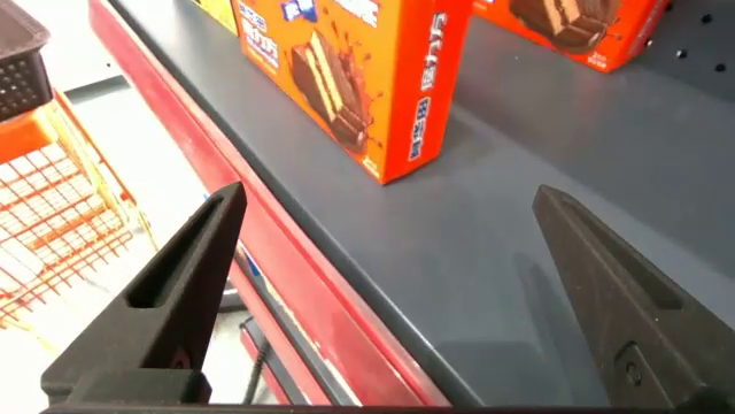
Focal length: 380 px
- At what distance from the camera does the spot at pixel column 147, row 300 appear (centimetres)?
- About 8 cm.
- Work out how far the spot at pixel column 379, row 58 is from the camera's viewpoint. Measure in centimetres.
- Roughly 17 cm.
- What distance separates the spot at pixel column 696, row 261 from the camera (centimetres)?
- Depth: 19 cm.
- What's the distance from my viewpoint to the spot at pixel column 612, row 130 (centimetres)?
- Maybe 26 cm.
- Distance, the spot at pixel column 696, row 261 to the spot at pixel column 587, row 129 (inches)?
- Looks like 4 in.
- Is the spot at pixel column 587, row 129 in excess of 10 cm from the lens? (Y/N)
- Y.
